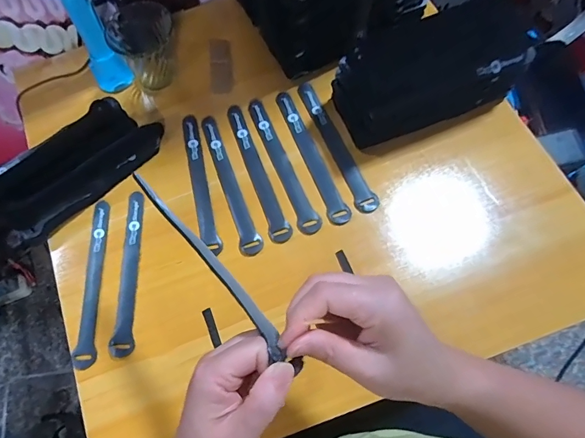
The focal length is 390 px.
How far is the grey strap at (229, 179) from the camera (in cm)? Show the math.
Edges: (212, 117), (254, 255)
Physical span: about 17.6 cm
Apparent span = sqrt((254 - 212)^2 + (255 - 117)^2) = 144 px
Depth = focal length * physical span / apparent span = 390 * 17.6 / 144 = 47.7 cm
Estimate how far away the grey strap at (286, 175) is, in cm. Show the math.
Edges: (249, 104), (315, 232)
Physical span: about 17.9 cm
Apparent span = sqrt((315 - 249)^2 + (232 - 104)^2) = 144 px
Depth = focal length * physical span / apparent span = 390 * 17.9 / 144 = 48.5 cm
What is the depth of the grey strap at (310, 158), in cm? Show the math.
Edges: (279, 94), (344, 223)
Physical span: about 17.8 cm
Apparent span = sqrt((344 - 279)^2 + (223 - 94)^2) = 144 px
Depth = focal length * physical span / apparent span = 390 * 17.8 / 144 = 48.2 cm
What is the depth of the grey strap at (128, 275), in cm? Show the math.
Edges: (132, 193), (121, 358)
Physical span: about 19.1 cm
Apparent span = sqrt((132 - 121)^2 + (358 - 193)^2) = 165 px
Depth = focal length * physical span / apparent span = 390 * 19.1 / 165 = 45.1 cm
